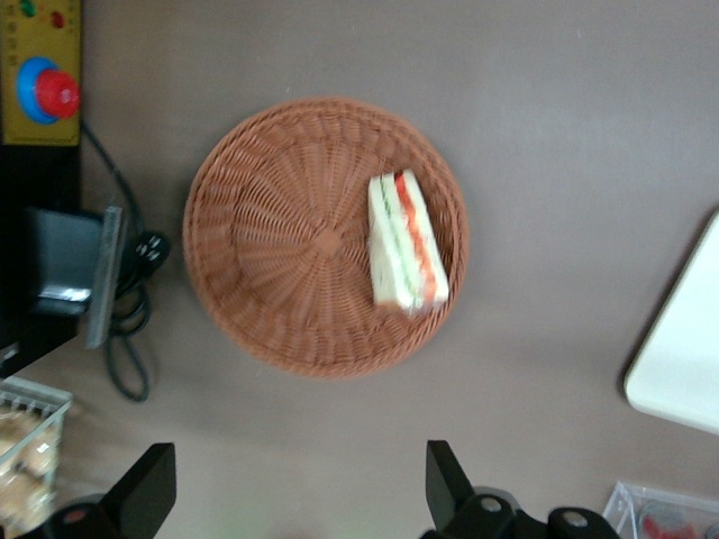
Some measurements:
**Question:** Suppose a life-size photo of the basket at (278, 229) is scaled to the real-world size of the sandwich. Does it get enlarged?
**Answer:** No.

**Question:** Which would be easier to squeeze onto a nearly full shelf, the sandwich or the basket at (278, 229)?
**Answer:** The sandwich.

